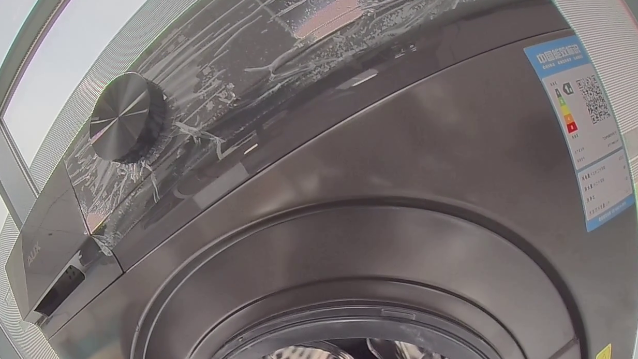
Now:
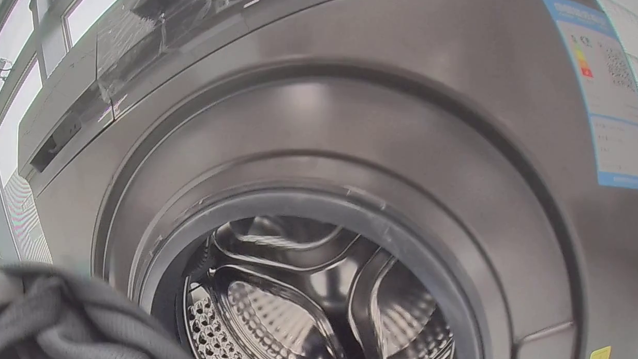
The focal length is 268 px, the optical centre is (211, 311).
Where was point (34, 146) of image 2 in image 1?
[36, 296]
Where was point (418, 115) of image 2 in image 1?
[430, 228]
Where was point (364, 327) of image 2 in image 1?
[382, 347]
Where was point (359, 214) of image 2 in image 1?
[393, 327]
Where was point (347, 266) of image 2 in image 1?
hidden
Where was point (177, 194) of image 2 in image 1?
[210, 331]
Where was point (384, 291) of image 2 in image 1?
hidden
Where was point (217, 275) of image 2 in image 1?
hidden
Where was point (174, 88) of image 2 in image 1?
[182, 238]
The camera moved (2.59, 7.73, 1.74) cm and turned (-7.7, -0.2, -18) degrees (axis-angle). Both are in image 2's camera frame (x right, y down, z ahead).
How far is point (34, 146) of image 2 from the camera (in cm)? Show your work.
Same point in image 1: (36, 296)
Lens distortion: too large to triangulate
Estimated depth ~ 24.8 cm
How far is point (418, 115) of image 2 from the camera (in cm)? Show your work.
Same point in image 1: (430, 228)
Lens distortion: too large to triangulate
Estimated depth ~ 9.4 cm
